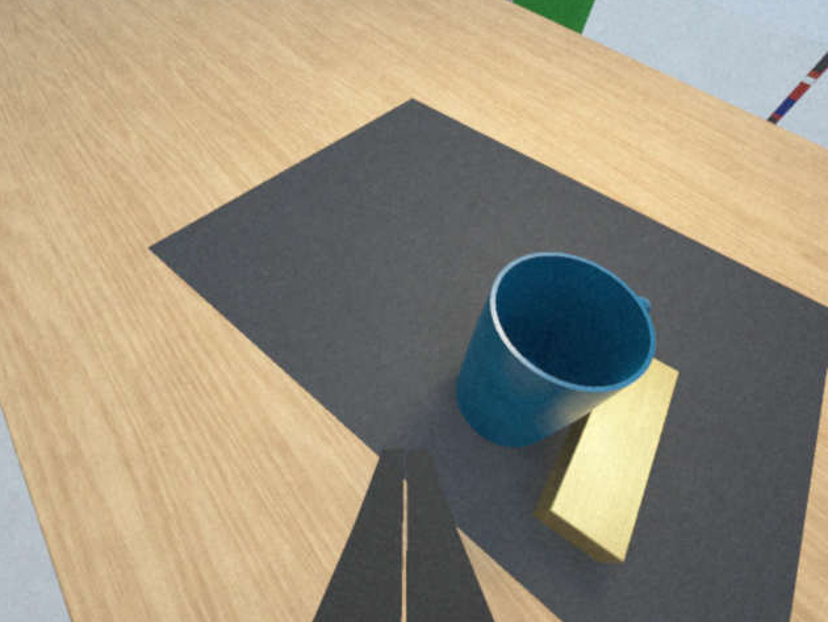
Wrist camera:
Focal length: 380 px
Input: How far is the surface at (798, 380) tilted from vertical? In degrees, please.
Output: about 90°
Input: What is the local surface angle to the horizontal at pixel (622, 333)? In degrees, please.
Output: about 90°
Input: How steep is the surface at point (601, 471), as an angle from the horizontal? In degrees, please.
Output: about 0°
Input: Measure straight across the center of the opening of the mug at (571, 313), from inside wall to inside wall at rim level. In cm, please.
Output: about 8.5 cm
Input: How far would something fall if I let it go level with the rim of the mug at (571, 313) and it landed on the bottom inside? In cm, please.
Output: about 11.7 cm
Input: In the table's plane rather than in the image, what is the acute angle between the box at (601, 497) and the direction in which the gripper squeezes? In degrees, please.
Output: about 56°
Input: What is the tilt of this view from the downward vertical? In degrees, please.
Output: about 34°
